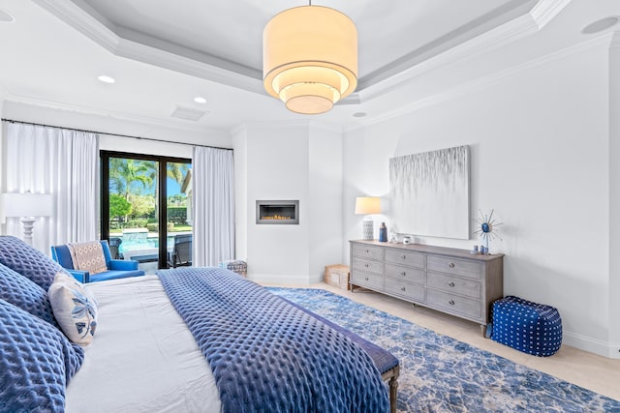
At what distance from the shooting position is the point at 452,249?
3539 millimetres

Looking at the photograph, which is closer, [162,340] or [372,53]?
[162,340]

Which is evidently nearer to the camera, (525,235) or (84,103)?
(525,235)

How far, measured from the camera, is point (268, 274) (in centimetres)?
493

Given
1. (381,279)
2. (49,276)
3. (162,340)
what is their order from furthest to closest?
(381,279)
(49,276)
(162,340)

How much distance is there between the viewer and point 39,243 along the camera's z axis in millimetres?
3842

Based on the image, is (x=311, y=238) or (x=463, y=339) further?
(x=311, y=238)

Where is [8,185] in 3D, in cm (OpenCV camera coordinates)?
(-374, -26, 365)

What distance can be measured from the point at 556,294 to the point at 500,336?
674mm

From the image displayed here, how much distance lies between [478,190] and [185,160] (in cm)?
454

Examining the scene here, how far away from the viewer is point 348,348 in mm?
1362

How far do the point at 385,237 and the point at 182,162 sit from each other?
3.65 metres

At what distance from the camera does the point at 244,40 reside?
294 centimetres

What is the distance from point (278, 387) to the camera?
108cm

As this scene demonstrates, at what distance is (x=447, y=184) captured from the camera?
3.61 metres

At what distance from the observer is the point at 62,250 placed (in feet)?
10.9

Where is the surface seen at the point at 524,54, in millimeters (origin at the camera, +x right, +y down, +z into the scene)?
(2018, -1430, 2771)

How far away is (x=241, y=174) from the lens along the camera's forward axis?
16.9 feet

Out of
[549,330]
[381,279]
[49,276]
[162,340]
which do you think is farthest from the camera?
[381,279]

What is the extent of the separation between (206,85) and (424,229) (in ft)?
10.7

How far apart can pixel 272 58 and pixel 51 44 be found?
221 centimetres

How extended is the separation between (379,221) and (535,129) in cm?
226

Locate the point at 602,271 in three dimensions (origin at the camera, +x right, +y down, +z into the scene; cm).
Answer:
(251, 56, 253)
